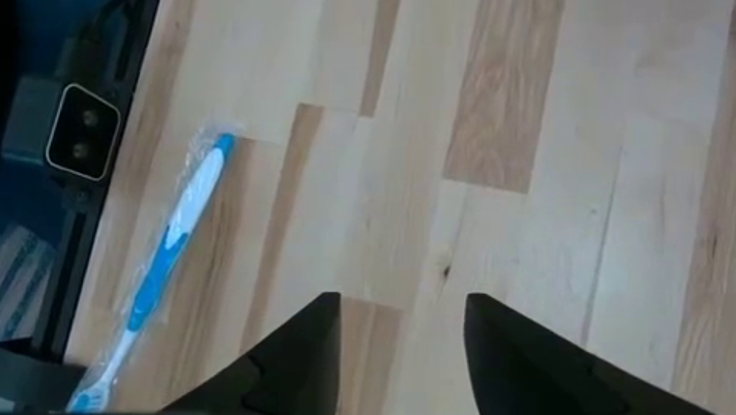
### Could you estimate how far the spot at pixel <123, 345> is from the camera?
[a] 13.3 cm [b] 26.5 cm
[b]

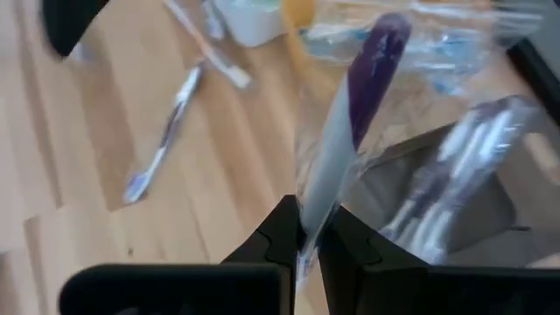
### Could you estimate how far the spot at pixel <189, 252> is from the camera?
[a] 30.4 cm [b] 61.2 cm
[a]

